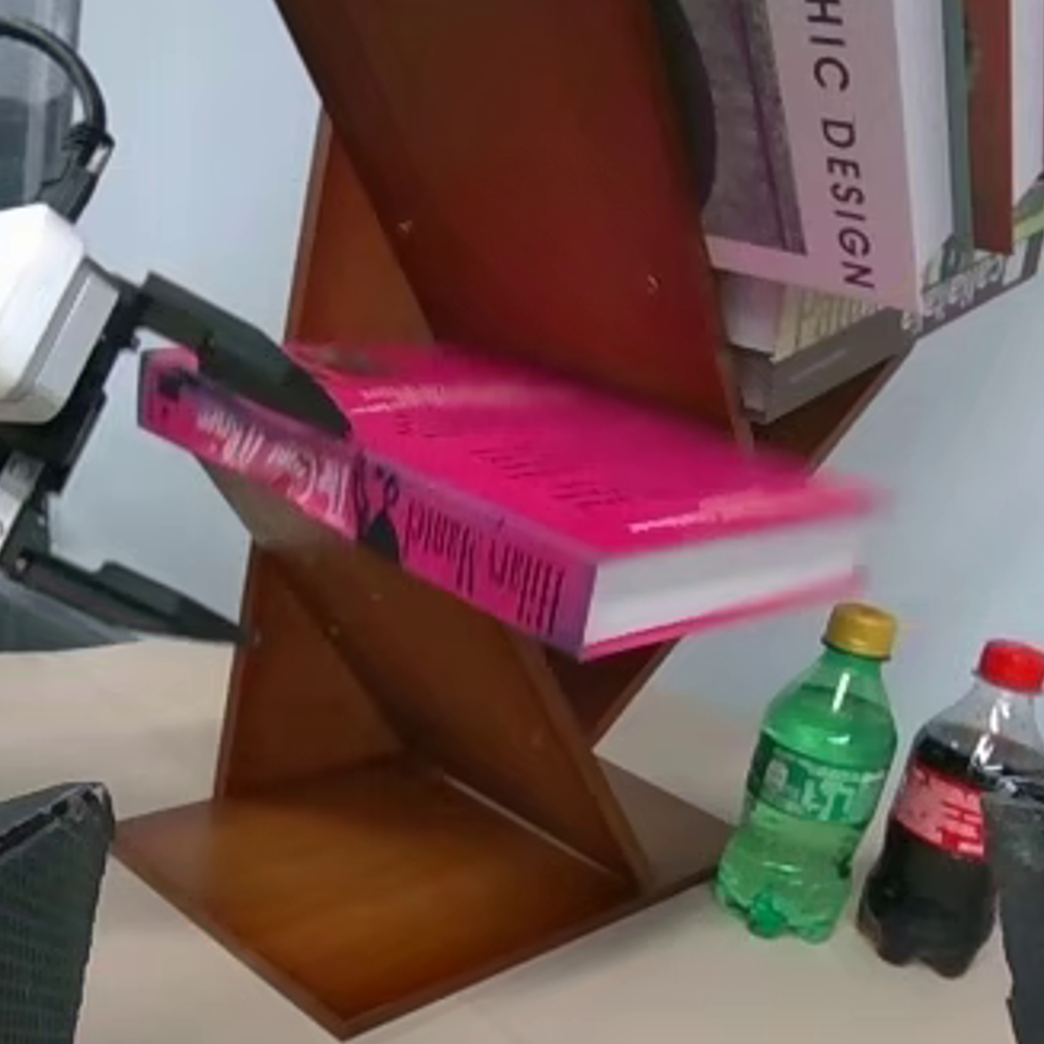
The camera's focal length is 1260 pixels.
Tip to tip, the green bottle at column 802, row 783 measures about 158 mm.
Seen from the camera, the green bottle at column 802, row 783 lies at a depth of 559 mm.
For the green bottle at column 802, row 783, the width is 59 mm.
